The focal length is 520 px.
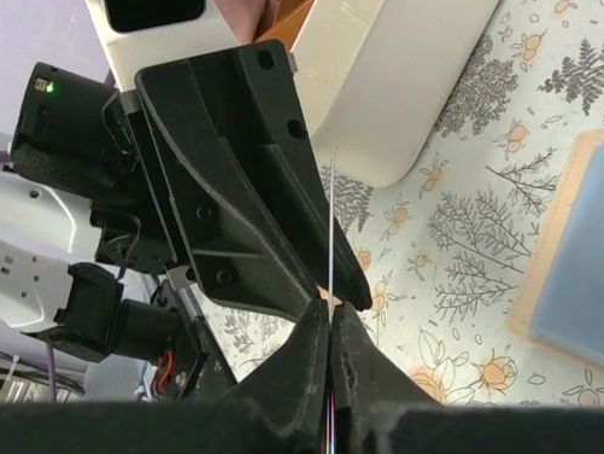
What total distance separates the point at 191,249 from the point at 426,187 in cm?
17.6

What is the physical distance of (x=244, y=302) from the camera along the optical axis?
0.697 ft

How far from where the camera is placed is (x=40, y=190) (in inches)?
12.86

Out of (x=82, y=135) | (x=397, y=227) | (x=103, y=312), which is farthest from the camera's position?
(x=103, y=312)

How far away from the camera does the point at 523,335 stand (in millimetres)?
244

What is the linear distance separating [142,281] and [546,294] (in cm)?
61.4

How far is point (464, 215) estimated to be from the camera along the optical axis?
303 mm

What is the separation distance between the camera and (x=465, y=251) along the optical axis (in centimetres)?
29.2

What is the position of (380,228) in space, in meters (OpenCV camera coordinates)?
(0.055, 0.001, 0.364)

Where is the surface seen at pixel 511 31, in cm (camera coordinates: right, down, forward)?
(13.2, -12.2, 32.1)

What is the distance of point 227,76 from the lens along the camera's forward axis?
0.22m

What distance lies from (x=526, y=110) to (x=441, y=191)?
0.07 meters

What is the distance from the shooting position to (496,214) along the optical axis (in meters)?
0.28

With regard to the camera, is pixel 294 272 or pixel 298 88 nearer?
pixel 294 272

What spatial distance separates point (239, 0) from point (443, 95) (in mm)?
307

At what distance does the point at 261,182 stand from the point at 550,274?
140mm

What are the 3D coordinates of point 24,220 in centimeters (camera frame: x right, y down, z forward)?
(-17.3, -0.4, 33.7)

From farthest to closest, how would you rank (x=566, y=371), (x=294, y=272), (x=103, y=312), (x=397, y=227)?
(x=103, y=312) > (x=397, y=227) > (x=566, y=371) > (x=294, y=272)

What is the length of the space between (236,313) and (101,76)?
44.3 centimetres

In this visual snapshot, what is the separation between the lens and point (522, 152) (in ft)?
0.93

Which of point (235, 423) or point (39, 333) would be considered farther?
point (39, 333)

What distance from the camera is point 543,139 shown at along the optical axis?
0.27 meters

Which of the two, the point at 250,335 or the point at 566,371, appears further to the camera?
the point at 250,335
